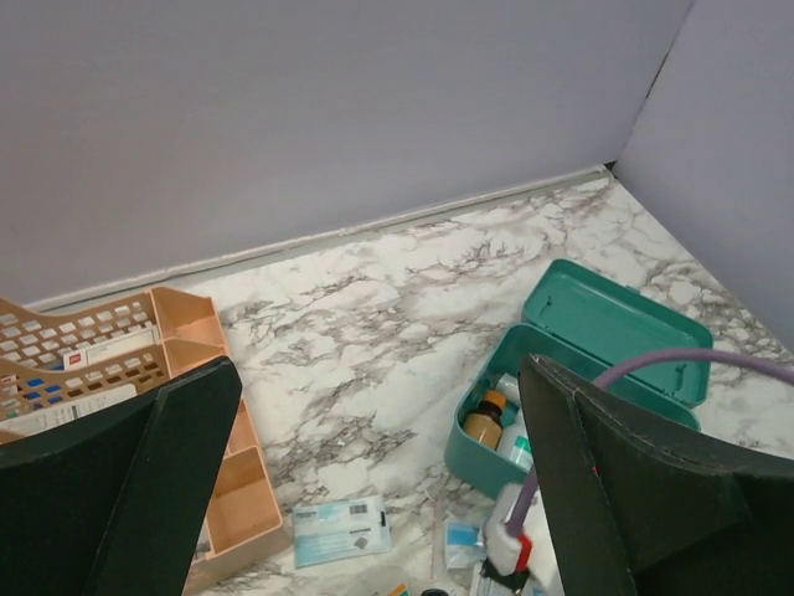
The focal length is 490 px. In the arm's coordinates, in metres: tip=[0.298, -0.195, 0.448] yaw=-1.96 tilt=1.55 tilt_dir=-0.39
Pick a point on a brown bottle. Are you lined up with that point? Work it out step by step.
Brown bottle: at (486, 420)
Where the gripper would land if lowered vertically: (369, 590)
Gap right in the picture ≈ 0.129 m
Gap up in the picture ≈ 0.164 m
Picture right, in the arm's axes = (cos(yaw), sin(yaw)) = (cos(-1.96), sin(-1.96)) = (-0.379, -0.925)
Picture up, in the arm's axes = (-sin(yaw), cos(yaw)) = (0.925, -0.379)
Move = gap right * picture right + gap up * picture up = 0.129 * (-0.379, -0.925) + 0.164 * (0.925, -0.379) = (0.103, -0.181) m
New position = tip + move = (0.298, -0.195) + (0.103, -0.181) = (0.401, -0.376) m
Length of the move = sqrt(0.103^2 + (-0.181)^2) = 0.208 m
Lined up (within 0.02 m)? 0.208 >= 0.02, so no
